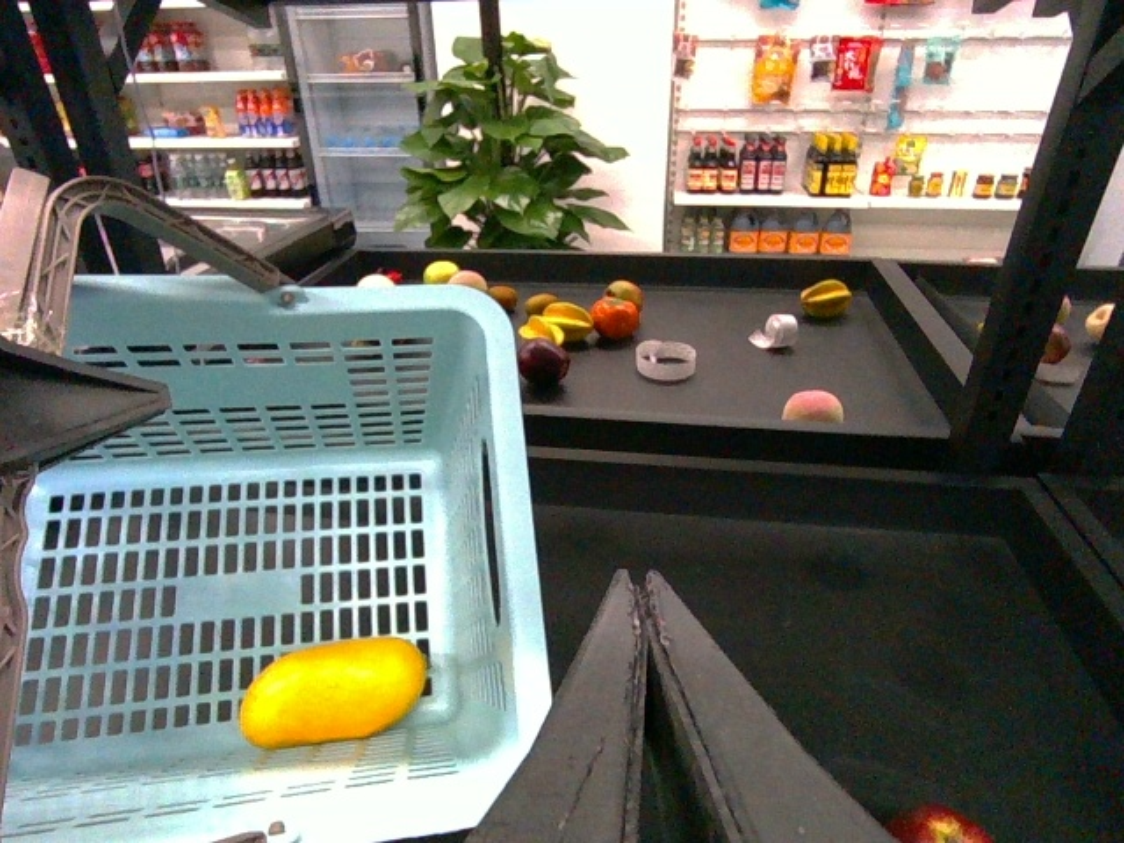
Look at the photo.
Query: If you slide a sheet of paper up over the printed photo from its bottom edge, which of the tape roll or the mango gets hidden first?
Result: the mango
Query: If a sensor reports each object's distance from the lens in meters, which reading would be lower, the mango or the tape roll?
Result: the mango
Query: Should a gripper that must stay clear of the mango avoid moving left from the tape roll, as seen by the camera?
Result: yes
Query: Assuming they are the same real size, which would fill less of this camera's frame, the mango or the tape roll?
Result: the tape roll
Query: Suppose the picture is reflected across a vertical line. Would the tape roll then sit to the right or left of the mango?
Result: left
